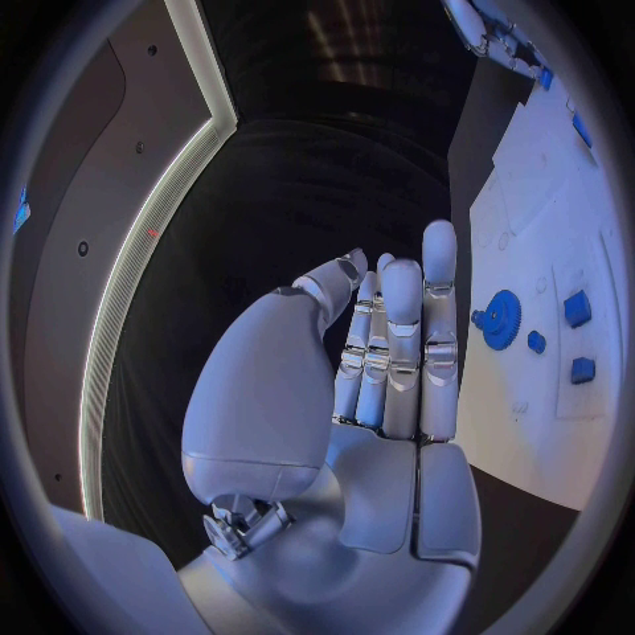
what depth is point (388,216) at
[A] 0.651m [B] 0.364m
[A] 0.651m
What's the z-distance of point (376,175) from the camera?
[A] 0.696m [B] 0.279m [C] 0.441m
[A] 0.696m
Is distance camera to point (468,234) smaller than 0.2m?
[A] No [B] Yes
[A] No
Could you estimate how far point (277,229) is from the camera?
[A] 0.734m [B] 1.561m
[A] 0.734m
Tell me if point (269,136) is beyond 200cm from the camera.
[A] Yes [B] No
[B] No
